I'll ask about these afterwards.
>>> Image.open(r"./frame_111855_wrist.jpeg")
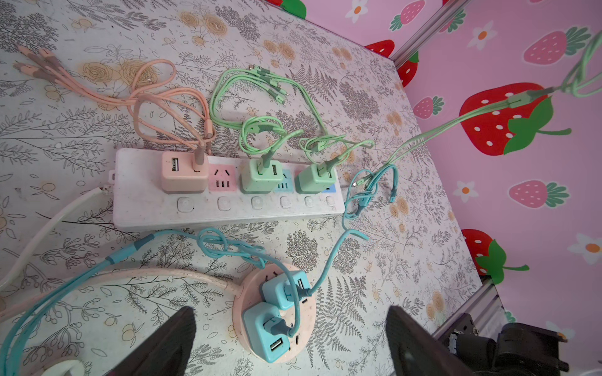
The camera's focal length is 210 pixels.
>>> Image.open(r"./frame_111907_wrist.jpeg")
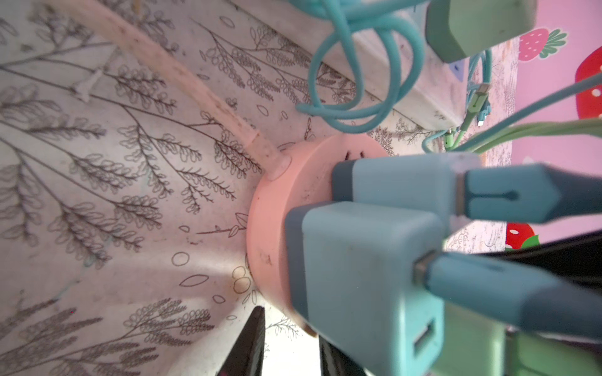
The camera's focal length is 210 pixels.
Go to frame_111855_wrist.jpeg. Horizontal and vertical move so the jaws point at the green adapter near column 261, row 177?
3.2cm to the left, 0.0cm up
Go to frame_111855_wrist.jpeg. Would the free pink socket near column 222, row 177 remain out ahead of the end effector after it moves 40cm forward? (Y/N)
N
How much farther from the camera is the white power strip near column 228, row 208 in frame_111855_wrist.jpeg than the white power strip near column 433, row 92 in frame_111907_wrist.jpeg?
9.9cm
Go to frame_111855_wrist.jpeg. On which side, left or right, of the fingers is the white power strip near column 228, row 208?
left
